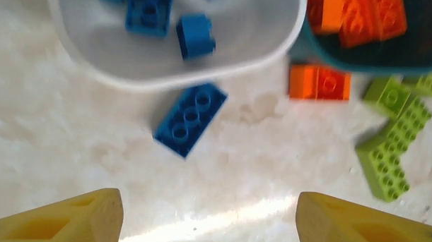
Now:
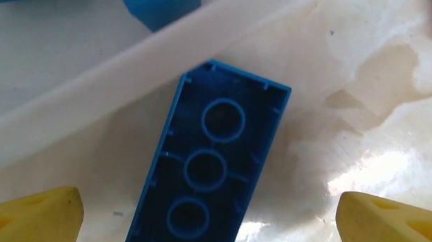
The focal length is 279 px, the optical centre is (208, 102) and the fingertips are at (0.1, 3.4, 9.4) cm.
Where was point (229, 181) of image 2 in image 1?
[197, 125]
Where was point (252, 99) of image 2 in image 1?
[214, 96]
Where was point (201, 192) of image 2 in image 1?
[187, 126]
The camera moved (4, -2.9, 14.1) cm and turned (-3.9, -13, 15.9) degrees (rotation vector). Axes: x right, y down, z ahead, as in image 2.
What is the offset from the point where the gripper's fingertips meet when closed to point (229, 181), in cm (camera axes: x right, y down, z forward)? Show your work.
Same point in image 1: (197, 125)
Lens distortion: small
With the camera's turn undone = (197, 125) rotated by (3.9, 13, -15.9) degrees = (264, 100)
Shift in y = 100 - 181 = -81 px
Pixels from centre = 100 - 102 = -2 px
Depth = (focal length · move down - pixels from centre · move ahead) / shift = (279 · (-2.9) - (-2) · 14.1) / (-81) = (-809.1 - (-28.2)) / (-81) = -780.9 / (-81) = 9.6 cm
Right of the camera = (x - centre x) · depth / focal length = (229 - 208) · 9.6 / 279 = 0.7 cm
Down from the camera = (y - centre y) · depth / focal length = (181 - 102) · 9.6 / 279 = 2.7 cm
From the fingertips = (right, down, depth) - fingertips = (0.7, 2.7, 9.6) - (0.1, 3.4, 9.4) = (0.6, -0.7, 0.2) cm
If I closed now, would that point be between the fingertips? maybe
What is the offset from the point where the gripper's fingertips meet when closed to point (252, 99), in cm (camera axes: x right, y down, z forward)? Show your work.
Same point in image 1: (214, 96)
Lens distortion: small
With the camera's turn undone = (214, 96) rotated by (3.9, 13, -15.9) degrees = (273, 66)
Shift in y = 66 - 99 = -33 px
Pixels from centre = 66 - 102 = -36 px
Depth = (focal length · move down - pixels from centre · move ahead) / shift = (279 · (-2.9) - (-36) · 14.1) / (-33) = (-809.1 - (-507.6)) / (-33) = -301.5 / (-33) = 9.1 cm
Right of the camera = (x - centre x) · depth / focal length = (252 - 208) · 9.1 / 279 = 1.4 cm
Down from the camera = (y - centre y) · depth / focal length = (99 - 102) · 9.1 / 279 = -0.1 cm
From the fingertips = (right, down, depth) - fingertips = (1.4, -0.1, 9.1) - (0.1, 3.4, 9.4) = (1.3, -3.5, -0.3) cm
If I closed now, would that point be between the fingertips? no
